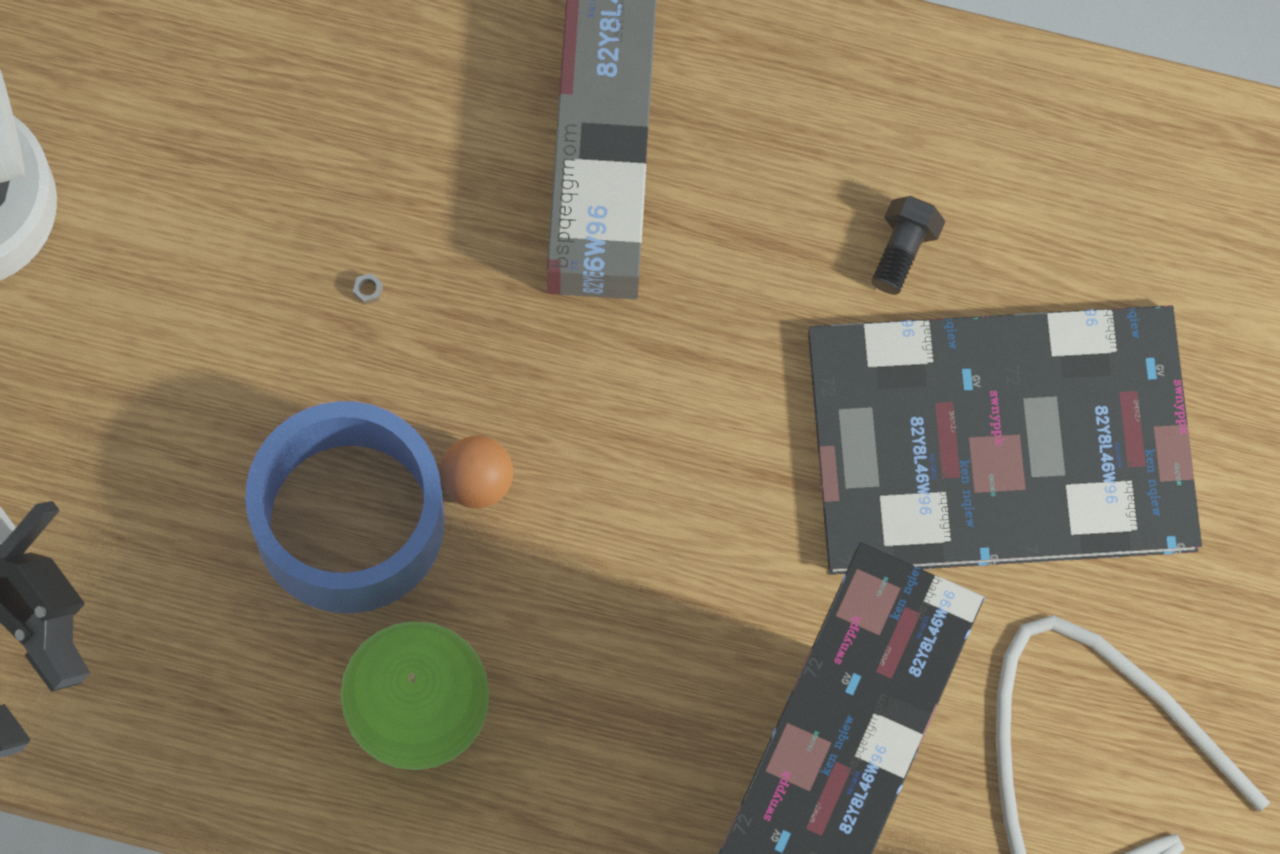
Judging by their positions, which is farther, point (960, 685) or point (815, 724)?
point (960, 685)

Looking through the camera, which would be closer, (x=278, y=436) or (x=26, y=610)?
(x=26, y=610)

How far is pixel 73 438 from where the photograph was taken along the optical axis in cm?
164.3

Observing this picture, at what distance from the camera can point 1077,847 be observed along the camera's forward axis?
62.85 inches

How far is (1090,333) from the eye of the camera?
1.658 m

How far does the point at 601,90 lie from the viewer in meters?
1.664

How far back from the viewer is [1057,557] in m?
1.636

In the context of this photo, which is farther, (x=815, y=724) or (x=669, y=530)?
(x=669, y=530)

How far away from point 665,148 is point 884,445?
190 mm

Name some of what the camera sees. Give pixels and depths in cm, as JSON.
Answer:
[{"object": "ball", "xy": [476, 472], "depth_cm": 160.7}, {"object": "book", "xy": [1004, 438], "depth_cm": 164.2}]

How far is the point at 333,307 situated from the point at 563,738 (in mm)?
244

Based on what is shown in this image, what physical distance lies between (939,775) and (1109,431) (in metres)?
0.188

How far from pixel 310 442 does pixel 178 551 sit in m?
0.083

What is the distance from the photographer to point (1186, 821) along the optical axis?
1601 mm

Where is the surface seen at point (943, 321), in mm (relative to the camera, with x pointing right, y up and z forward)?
(149, 52, 1658)

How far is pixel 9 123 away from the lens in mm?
1569

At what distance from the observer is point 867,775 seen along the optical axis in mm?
1396

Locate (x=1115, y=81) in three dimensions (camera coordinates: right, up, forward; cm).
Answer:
(24.0, 17.4, 170.9)
